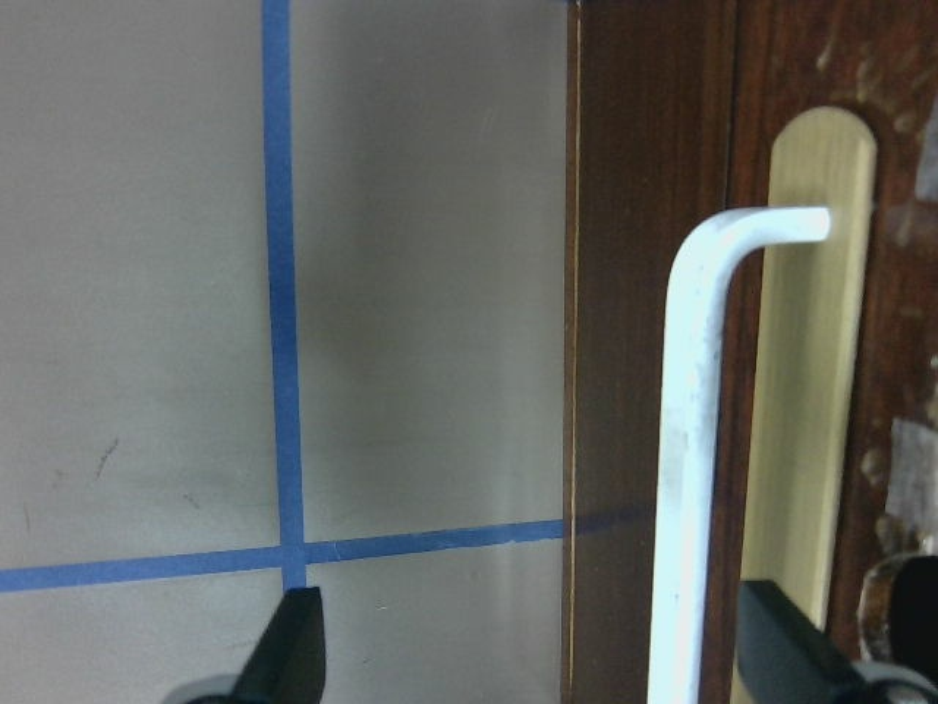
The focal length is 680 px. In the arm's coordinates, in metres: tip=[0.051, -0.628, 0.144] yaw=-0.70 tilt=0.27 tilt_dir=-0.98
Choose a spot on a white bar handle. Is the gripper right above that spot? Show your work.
White bar handle: pixel (685, 470)
Spot straight below the gripper: (415, 425)
Offset right in the image ~ 0.035 m
Offset up in the image ~ 0.031 m (measured in the arm's xy plane; from this camera angle, the point appears below the landing spot)
Image right, in the arm's axes = (cos(yaw), sin(yaw)) = (cos(-0.70), sin(-0.70)) = (0.765, -0.644)
Image up, in the arm's axes = (-sin(yaw), cos(yaw)) = (0.644, 0.765)
Move = offset right * image right + offset up * image up = 0.035 * (0.765, -0.644) + 0.031 * (0.644, 0.765) = (0.047, 0.001) m
Target = tip + move = (0.051, -0.628) + (0.047, 0.001) = (0.098, -0.627) m
Length of the move = sqrt(0.047**2 + 0.001**2) = 0.047 m
Lined up (within 0.02 m)? 0.047 >= 0.02, so no
